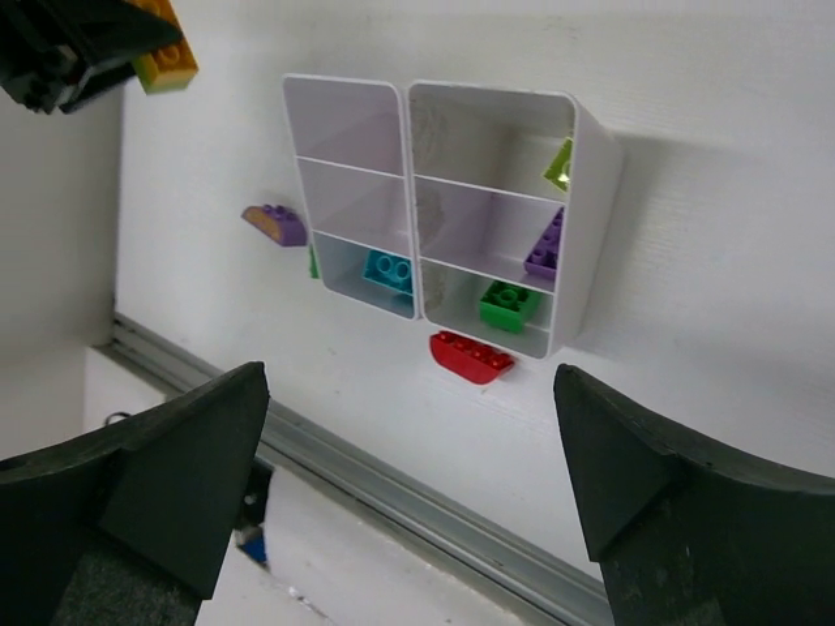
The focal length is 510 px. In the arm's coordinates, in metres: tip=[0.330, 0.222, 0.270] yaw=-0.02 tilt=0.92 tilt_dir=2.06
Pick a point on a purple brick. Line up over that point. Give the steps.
Purple brick: at (540, 264)
Going straight down, the gripper lands at: (613, 306)
Offset right in the image ≈ -0.034 m
Offset up in the image ≈ 0.029 m
Image right, in the arm's axes = (cos(yaw), sin(yaw)) = (cos(-0.02), sin(-0.02)) = (1.000, -0.020)
Image up, in the arm's axes = (-sin(yaw), cos(yaw)) = (0.020, 1.000)
Move = offset right * image right + offset up * image up = -0.034 * (1.000, -0.020) + 0.029 * (0.020, 1.000) = (-0.033, 0.030) m
New position = tip + move = (0.330, 0.222) + (-0.033, 0.030) = (0.297, 0.252) m
Distance to move = sqrt((-0.033)^2 + 0.030^2) = 0.045 m
Lined up already (within 0.02 m)? 0.045 >= 0.02, so no
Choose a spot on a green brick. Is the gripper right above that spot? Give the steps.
Green brick: at (509, 305)
Going straight down, the gripper lands at: (613, 306)
Offset right in the image ≈ -0.063 m
Offset up in the image ≈ 0.000 m
Image right, in the arm's axes = (cos(yaw), sin(yaw)) = (cos(-0.02), sin(-0.02)) = (1.000, -0.020)
Image up, in the arm's axes = (-sin(yaw), cos(yaw)) = (0.020, 1.000)
Move = offset right * image right + offset up * image up = -0.063 * (1.000, -0.020) + 0.000 * (0.020, 1.000) = (-0.063, 0.001) m
New position = tip + move = (0.330, 0.222) + (-0.063, 0.001) = (0.267, 0.223) m
Distance to move = sqrt((-0.063)^2 + 0.001^2) = 0.063 m
Lined up (within 0.02 m)? 0.063 >= 0.02, so no
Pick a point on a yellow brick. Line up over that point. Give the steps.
Yellow brick: at (170, 68)
Going straight down, the gripper lands at: (613, 306)
Offset right in the image ≈ -0.273 m
Offset up in the image ≈ 0.167 m
Image right, in the arm's axes = (cos(yaw), sin(yaw)) = (cos(-0.02), sin(-0.02)) = (1.000, -0.020)
Image up, in the arm's axes = (-sin(yaw), cos(yaw)) = (0.020, 1.000)
Move = offset right * image right + offset up * image up = -0.273 * (1.000, -0.020) + 0.167 * (0.020, 1.000) = (-0.270, 0.172) m
New position = tip + move = (0.330, 0.222) + (-0.270, 0.172) = (0.060, 0.394) m
Distance to move = sqrt((-0.270)^2 + 0.172^2) = 0.320 m
Lined up already (within 0.02 m)? 0.320 >= 0.02, so no
